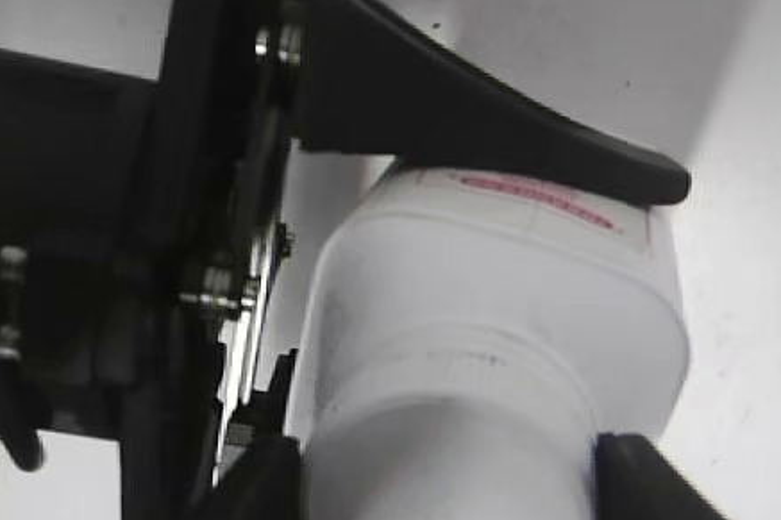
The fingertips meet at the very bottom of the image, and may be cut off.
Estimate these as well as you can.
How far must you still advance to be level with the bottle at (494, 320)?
Around 6 mm to go.
